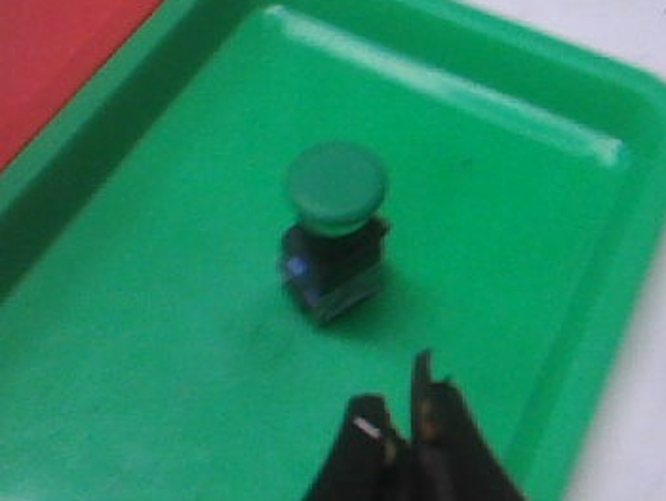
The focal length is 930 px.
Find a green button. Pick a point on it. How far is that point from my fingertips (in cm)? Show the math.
Where the fingertips would meet: at (414, 465), depth: about 11.7 cm
Green button: at (339, 178), depth: about 34.2 cm
Ahead = object depth - fingertip depth = 34.2 - 11.7 = 22.5 cm
Right of the fingertips: about -2.2 cm
Down from the fingertips: about -4.3 cm
Total distance = sqrt(ahead^2 + right^2 + down^2) = sqrt(22.5^2 + (-2.2)^2 + (-4.3)^2) = 23.0 cm
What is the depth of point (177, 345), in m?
0.381
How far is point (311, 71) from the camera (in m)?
0.475
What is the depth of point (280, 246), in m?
0.411
